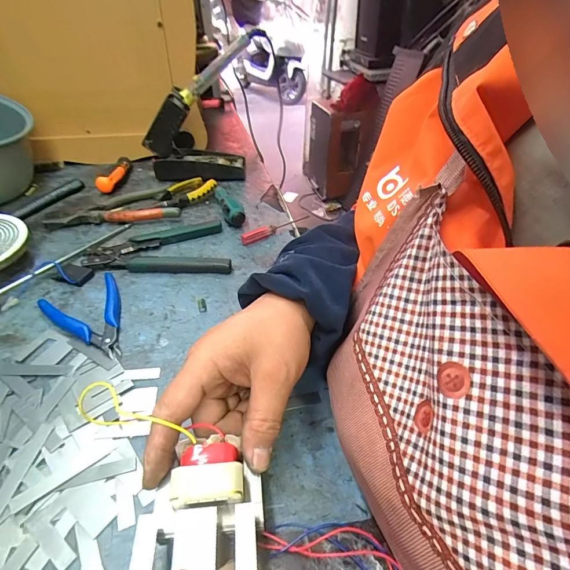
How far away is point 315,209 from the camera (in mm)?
2378

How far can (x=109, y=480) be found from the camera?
0.27 meters

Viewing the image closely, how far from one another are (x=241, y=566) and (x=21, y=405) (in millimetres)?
239

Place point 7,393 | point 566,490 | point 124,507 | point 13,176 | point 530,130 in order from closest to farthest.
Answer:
point 566,490 < point 530,130 < point 124,507 < point 7,393 < point 13,176

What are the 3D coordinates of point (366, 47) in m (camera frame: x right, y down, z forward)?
(0.501, -1.463, 2.221)

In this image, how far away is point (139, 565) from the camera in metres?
0.19

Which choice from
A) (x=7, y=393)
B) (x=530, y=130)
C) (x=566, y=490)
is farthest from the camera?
(x=7, y=393)

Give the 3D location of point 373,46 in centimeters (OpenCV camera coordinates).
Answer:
(54.1, -145.3, 219.5)

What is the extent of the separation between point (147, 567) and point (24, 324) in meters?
0.30

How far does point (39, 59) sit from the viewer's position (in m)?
0.54

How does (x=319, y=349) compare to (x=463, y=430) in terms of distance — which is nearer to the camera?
(x=463, y=430)

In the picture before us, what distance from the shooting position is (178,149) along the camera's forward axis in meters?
0.69

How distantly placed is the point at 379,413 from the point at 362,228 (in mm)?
141

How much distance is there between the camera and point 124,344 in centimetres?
36.8

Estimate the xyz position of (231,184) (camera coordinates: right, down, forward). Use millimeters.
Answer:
(-98, -184, 659)

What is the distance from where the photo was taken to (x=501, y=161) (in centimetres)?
17.0

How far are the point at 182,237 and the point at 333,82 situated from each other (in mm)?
2478

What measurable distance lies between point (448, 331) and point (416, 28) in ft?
8.80

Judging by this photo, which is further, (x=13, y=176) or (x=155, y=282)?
(x=13, y=176)

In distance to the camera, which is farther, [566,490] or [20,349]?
[20,349]

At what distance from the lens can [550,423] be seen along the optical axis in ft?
0.46

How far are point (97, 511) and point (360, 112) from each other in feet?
7.48

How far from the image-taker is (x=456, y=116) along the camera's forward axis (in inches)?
6.89
